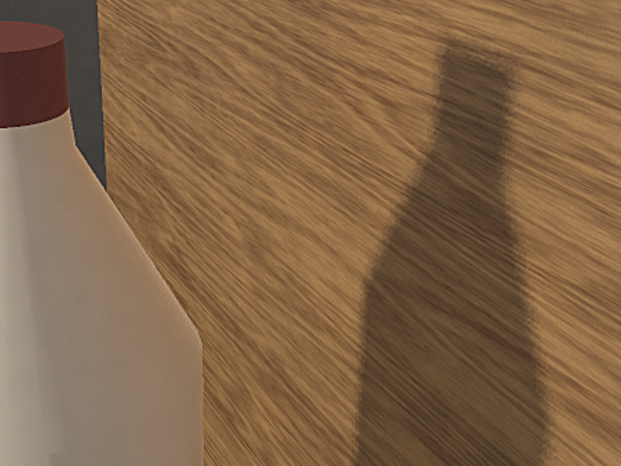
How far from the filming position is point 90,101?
1272 millimetres

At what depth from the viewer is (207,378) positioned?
528mm

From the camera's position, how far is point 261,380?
0.46 m

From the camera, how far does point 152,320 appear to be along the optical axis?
0.799 ft

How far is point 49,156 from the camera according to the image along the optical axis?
0.23 metres

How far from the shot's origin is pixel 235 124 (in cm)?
44.5

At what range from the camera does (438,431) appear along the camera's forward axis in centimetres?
33.6

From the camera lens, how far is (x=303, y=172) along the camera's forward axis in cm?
39.4

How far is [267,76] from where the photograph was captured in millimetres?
409
